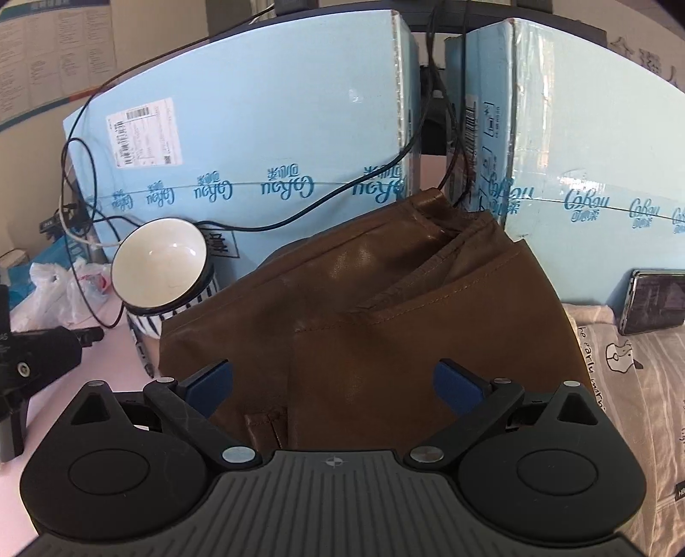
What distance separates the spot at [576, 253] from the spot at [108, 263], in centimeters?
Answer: 62.0 cm.
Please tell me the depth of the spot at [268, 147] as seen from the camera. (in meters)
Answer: 0.268 m.
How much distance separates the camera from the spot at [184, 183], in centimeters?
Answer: 32.5 cm.
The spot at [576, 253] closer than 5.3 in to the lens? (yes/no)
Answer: No.
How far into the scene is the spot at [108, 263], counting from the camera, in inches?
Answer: 16.8 in.
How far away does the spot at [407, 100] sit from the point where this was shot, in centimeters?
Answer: 21.0 cm.
